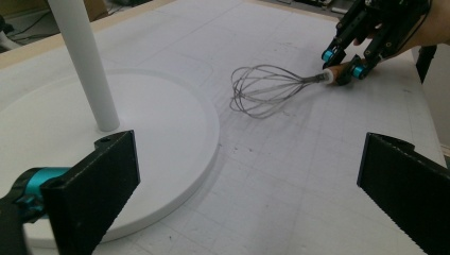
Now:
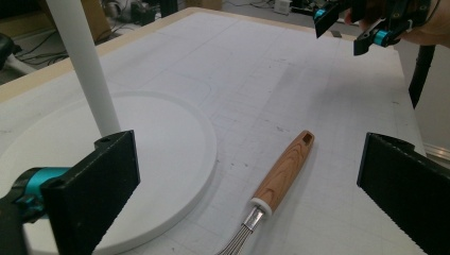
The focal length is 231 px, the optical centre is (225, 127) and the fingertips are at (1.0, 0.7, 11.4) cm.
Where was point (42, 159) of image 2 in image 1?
[29, 138]
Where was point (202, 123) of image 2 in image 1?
[203, 105]
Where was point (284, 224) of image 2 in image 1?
[291, 214]
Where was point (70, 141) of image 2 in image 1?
[60, 119]
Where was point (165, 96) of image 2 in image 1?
[164, 74]
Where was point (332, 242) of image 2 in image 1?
[343, 234]
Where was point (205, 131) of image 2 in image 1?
[207, 112]
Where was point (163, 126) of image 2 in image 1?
[162, 107]
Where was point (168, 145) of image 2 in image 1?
[166, 126]
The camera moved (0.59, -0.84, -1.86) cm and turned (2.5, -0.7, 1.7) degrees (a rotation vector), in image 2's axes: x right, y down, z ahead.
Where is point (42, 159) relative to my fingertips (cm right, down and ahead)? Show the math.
Same point in image 1: (29, 138)
Lens distortion: small
Without the rotation = (29, 138) rotated by (-2.5, 0.7, -1.7) degrees = (34, 154)
Shift in x = 34 - 42 = -8 px, too small to triangulate
Estimated depth ≈ 21.5 cm
Right of the camera ≈ -17.2 cm
Down from the camera ≈ 3.0 cm
Offset = (right, down, depth) - fingertips = (-17.2, 3.0, 21.5) - (1.0, 0.7, 11.4) = (-18.2, 2.3, 10.1) cm
Between the fingers? no
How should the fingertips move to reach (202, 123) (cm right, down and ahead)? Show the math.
Same point in image 1: (203, 105)
Lens distortion: small
Without the rotation = (203, 105) rotated by (-2.5, 0.7, -1.7) degrees = (205, 116)
Shift in y = 116 - 123 = -7 px, too small to triangulate
Estimated depth ≈ 27.0 cm
Right of the camera = (x - centre x) · depth / focal length = (202 - 225) · 27.0 / 231 = -2.7 cm
Down from the camera = (y - centre y) · depth / focal length = (123 - 127) · 27.0 / 231 = -0.5 cm
Offset = (right, down, depth) - fingertips = (-2.7, -0.5, 27.0) - (1.0, 0.7, 11.4) = (-3.7, -1.2, 15.6) cm
Between the fingers? no
